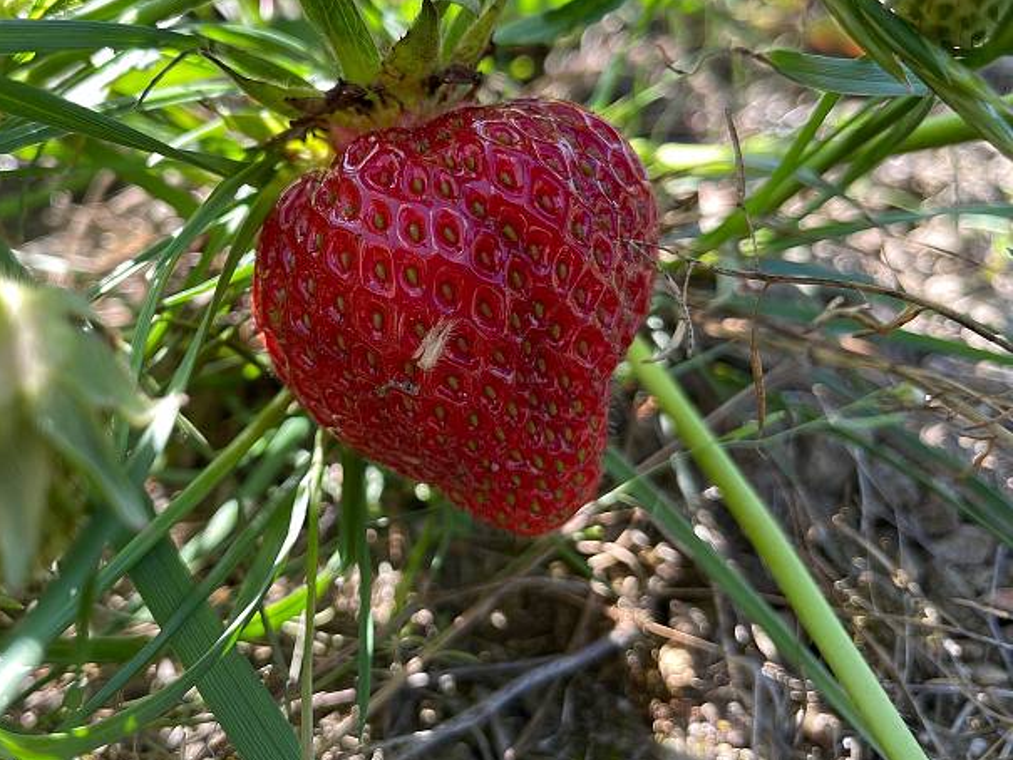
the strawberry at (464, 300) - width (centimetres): 3.3
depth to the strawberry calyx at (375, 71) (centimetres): 16.3
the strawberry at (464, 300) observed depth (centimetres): 15.3
